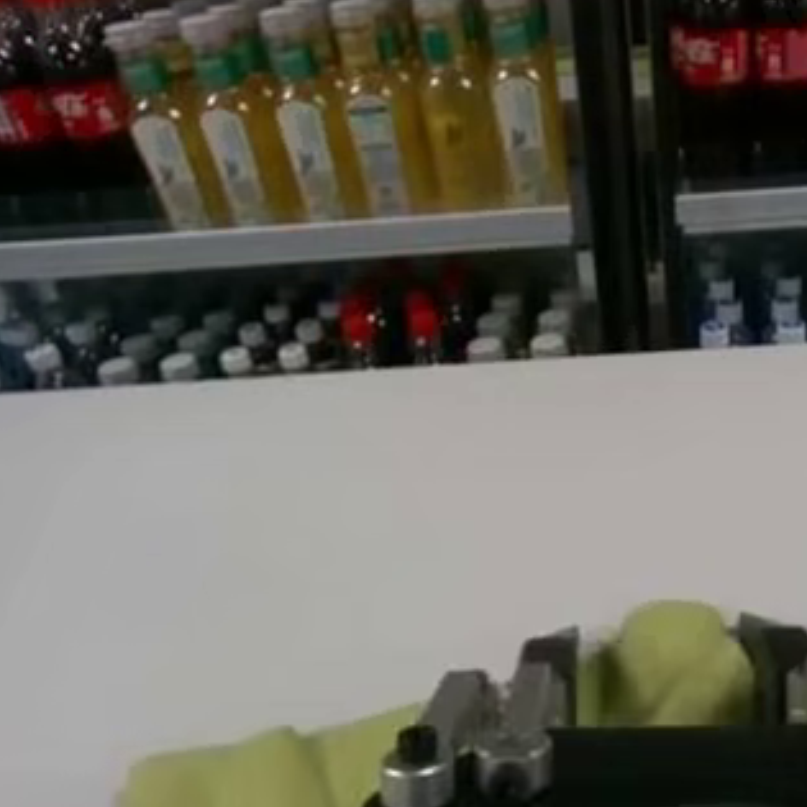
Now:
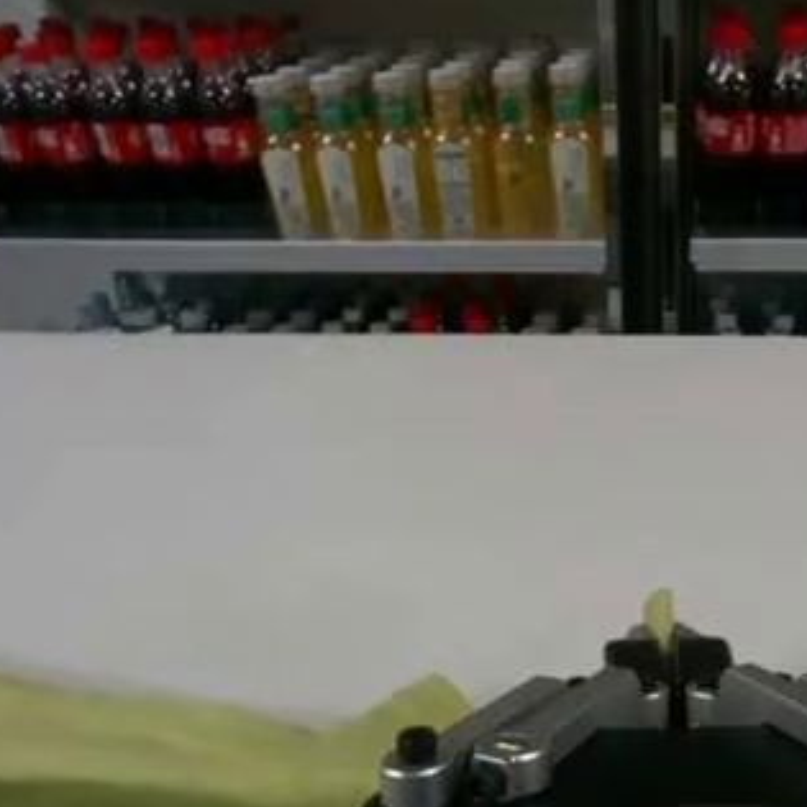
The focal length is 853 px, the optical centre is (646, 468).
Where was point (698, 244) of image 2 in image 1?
[683, 202]
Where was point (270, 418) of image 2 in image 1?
[45, 554]
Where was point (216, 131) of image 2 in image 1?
[68, 99]
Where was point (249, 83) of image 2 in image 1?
[105, 33]
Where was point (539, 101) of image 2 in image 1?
[474, 32]
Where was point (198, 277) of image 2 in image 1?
[89, 280]
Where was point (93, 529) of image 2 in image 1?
out of view
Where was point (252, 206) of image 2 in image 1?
[128, 191]
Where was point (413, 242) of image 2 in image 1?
[336, 223]
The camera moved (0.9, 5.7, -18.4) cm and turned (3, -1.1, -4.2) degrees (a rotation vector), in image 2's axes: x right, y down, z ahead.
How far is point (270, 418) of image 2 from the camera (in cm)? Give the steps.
In image 1: (45, 554)
Lens distortion: small
Corrected for the turn = (45, 554) rotated by (-3, 1.1, 4.2) degrees = (60, 554)
Parallax in x = 60 - 270 = -210 px
Pixels from centre = 60 - 646 = -586 px
Depth = (focal length * move right - pixels from centre * move ahead) / parallax = (853 * 0.9 - (-586) * (-18.4)) / (-210) = (767.7 - 10782.4) / (-210) = -10014.7 / (-210) = 47.7 cm
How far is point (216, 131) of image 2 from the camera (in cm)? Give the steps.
In image 1: (68, 99)
Lens distortion: too large to triangulate
Depth ≈ 102.7 cm
